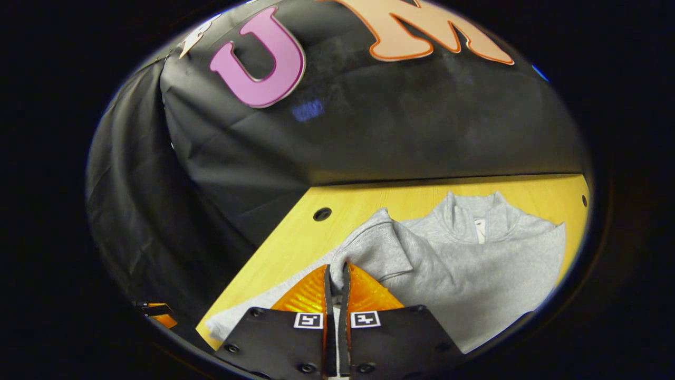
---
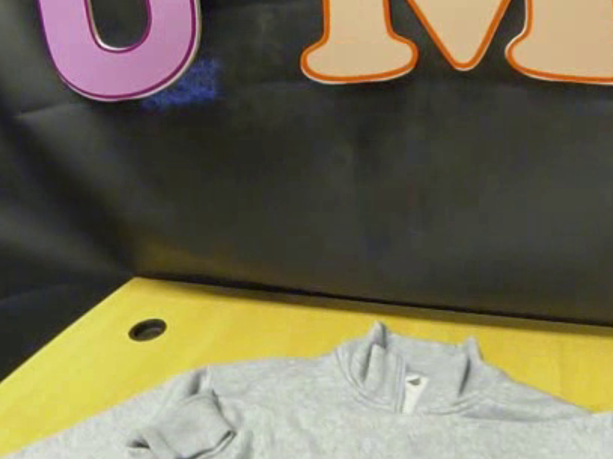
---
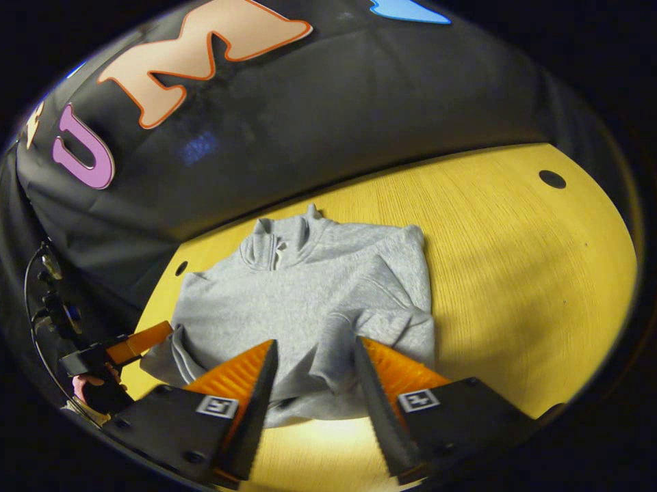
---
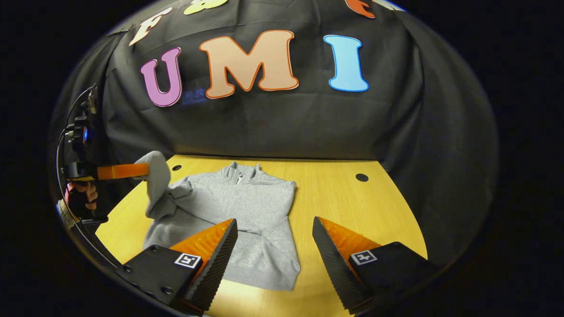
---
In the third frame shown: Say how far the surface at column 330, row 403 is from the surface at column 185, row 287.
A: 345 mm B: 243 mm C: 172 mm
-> A
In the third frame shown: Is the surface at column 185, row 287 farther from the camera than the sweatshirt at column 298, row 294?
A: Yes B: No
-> A
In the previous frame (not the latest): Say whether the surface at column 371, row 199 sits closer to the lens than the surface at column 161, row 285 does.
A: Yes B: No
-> A
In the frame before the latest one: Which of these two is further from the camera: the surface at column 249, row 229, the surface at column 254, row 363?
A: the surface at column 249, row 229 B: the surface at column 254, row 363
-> A
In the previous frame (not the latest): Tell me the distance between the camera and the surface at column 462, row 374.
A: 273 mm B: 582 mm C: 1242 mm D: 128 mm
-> D
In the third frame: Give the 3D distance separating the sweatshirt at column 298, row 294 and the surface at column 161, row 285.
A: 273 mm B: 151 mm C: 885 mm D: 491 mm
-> D
